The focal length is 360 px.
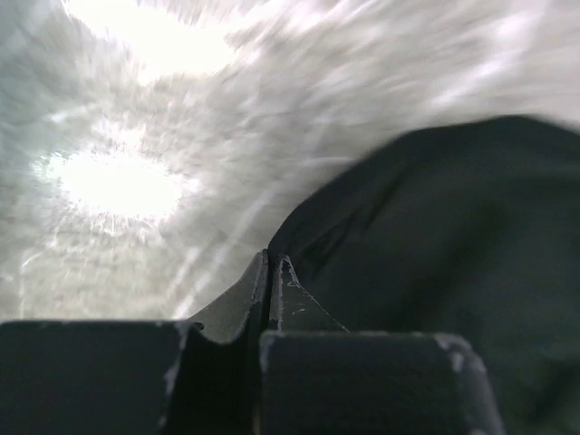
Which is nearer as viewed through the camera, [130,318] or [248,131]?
[248,131]

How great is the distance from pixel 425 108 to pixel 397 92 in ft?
0.06

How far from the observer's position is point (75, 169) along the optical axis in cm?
16.7

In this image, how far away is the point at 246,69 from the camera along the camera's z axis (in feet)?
0.54

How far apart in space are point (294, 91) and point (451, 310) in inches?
6.39

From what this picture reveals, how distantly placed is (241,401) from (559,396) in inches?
11.06

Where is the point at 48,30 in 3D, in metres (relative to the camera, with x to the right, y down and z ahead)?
(-0.100, -0.079, 0.147)

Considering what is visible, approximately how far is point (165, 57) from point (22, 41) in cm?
5.7

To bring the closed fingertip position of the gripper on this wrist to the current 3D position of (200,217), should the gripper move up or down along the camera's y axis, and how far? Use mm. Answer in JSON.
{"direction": "up", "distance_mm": 19}

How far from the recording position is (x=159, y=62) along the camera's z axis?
0.515 ft

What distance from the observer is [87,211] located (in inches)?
6.86

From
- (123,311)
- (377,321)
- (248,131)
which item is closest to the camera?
(248,131)

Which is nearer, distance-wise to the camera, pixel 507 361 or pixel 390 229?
pixel 390 229

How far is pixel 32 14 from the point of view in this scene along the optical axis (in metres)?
0.14

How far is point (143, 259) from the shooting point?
7.35 inches

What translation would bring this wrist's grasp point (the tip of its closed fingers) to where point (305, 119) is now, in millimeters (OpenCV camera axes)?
(14, -67, 26)

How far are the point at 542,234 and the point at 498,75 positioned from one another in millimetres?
100

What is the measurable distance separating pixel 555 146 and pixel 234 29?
184 mm

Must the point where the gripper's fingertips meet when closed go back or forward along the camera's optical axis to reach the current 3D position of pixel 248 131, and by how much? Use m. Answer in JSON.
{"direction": "forward", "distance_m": 0.024}

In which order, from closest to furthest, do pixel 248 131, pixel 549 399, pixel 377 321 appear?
pixel 248 131, pixel 377 321, pixel 549 399

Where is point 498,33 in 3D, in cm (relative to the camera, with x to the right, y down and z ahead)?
(10.5, -9.3, 17.5)

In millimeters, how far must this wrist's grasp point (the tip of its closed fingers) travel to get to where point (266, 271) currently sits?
27

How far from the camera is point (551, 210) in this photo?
20.9 centimetres

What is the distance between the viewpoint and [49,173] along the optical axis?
0.543 feet

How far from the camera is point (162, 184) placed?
17.5 cm

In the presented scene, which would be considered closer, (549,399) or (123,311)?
(123,311)

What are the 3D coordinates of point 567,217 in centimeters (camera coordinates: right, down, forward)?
(16.8, -0.1, 21.1)
